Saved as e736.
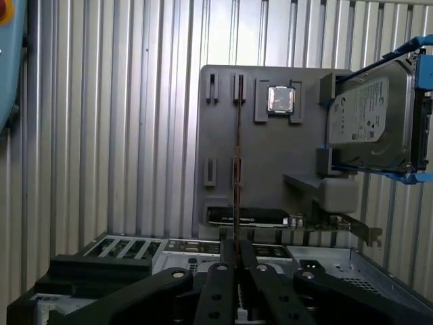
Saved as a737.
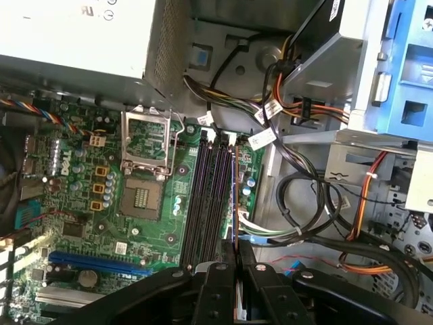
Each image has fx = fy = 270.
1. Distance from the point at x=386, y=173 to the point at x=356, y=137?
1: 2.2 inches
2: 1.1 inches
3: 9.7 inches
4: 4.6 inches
4: 4.6 inches
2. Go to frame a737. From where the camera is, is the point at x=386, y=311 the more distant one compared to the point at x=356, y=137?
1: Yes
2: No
2: No
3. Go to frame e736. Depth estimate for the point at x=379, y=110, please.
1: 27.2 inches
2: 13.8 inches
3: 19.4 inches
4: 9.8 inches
4: 9.8 inches
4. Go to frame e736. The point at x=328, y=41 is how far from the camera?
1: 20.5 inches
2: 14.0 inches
2: 14.0 inches
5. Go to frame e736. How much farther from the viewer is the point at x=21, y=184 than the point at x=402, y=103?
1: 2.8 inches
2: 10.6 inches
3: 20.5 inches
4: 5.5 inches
4: 5.5 inches
